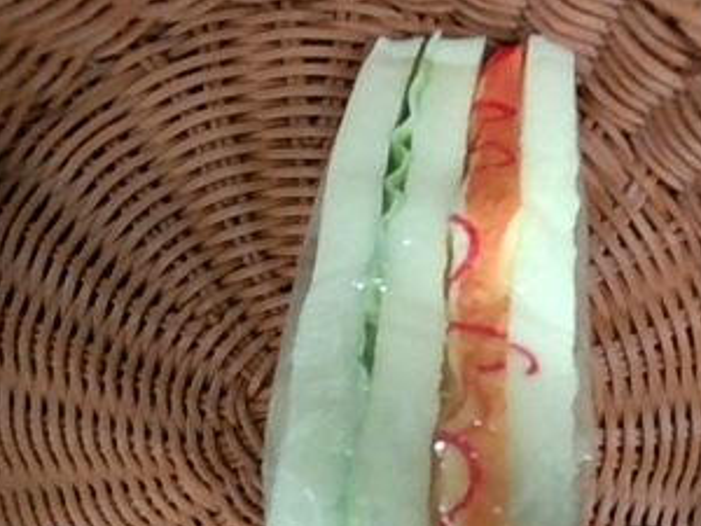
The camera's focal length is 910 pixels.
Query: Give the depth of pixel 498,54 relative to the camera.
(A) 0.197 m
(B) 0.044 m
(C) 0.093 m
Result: (A) 0.197 m
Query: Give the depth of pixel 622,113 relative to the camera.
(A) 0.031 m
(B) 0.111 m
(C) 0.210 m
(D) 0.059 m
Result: (C) 0.210 m
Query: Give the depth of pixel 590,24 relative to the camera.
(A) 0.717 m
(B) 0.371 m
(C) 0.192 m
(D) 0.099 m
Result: (C) 0.192 m
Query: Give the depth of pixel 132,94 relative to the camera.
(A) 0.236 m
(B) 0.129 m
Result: (A) 0.236 m
